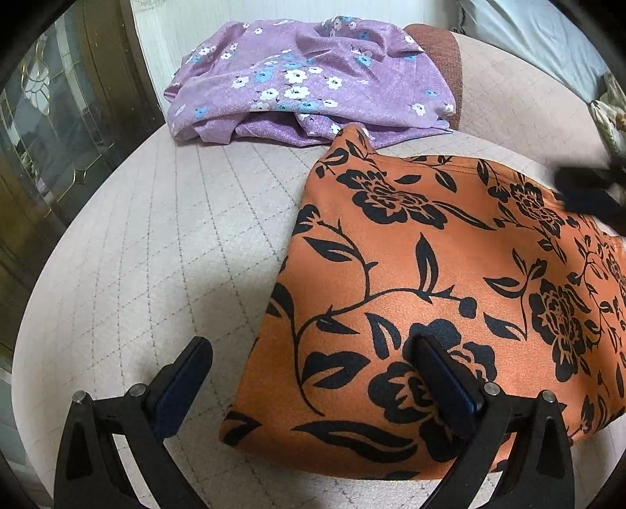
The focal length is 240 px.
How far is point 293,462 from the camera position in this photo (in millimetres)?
78

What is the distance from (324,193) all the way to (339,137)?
7.6 cm

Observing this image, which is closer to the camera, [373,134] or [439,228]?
[439,228]

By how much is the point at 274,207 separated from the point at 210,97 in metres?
0.196

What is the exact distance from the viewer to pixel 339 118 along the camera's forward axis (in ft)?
0.788

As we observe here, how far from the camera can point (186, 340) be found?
0.133m

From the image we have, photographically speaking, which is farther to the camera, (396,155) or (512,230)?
(396,155)

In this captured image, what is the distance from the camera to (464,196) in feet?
0.550

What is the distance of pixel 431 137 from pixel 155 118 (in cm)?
90.7

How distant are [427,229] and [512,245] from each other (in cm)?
7.7

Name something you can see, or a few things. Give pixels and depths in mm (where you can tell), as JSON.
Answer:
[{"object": "grey-blue pillow", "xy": [536, 42]}, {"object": "beige quilted cushion", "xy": [164, 250], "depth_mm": 180}]

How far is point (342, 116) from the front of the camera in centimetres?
23.5

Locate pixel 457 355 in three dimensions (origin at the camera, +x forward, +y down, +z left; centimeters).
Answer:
(10.0, 4.5, -7.5)

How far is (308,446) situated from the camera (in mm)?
78

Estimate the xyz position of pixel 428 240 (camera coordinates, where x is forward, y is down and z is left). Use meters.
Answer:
(0.127, -0.016, -0.068)

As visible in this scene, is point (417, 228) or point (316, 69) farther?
point (316, 69)

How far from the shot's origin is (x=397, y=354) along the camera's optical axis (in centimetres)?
10.2

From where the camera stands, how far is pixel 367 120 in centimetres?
24.2
